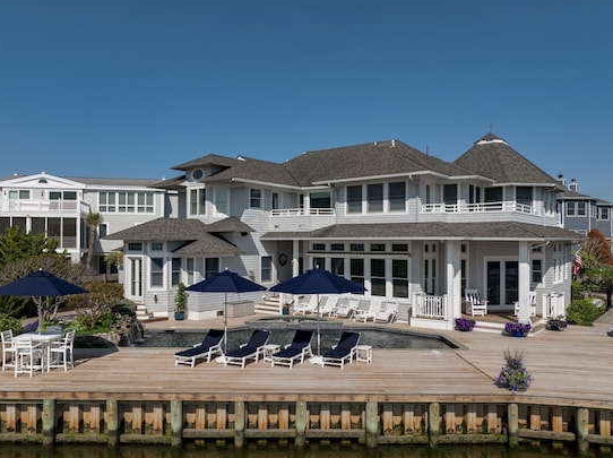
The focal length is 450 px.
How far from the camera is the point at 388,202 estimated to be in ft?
73.2

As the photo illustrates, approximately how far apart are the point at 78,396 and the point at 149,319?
10.7m

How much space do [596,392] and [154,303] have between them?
688 inches

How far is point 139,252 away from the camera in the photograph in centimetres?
2153

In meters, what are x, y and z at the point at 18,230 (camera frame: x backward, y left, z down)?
(-20.77, 13.55, 0.06)

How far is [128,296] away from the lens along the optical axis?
71.8ft

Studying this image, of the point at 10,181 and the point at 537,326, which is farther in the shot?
the point at 10,181

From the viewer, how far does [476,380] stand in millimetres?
11186

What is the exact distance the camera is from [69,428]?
10.1 m

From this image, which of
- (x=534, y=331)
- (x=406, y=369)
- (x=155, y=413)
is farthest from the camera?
(x=534, y=331)

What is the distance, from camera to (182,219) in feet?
76.6

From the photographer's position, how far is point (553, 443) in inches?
401

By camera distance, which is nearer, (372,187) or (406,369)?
(406,369)

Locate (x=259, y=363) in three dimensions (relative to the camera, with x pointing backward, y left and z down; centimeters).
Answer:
(-1282, 135, 387)

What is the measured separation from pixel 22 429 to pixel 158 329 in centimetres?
823

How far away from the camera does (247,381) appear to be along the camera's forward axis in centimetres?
1098

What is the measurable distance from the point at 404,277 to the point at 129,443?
14.1 metres

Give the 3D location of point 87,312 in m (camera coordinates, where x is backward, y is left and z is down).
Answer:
(-16.84, 8.35, 3.19)

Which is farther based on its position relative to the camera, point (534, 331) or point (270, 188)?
point (270, 188)

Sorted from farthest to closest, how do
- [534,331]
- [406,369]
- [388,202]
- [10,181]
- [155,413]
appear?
[10,181]
[388,202]
[534,331]
[406,369]
[155,413]

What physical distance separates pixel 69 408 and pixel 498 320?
1606 cm

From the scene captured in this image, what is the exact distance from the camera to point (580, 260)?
32678 millimetres

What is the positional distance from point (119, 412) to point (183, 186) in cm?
1686
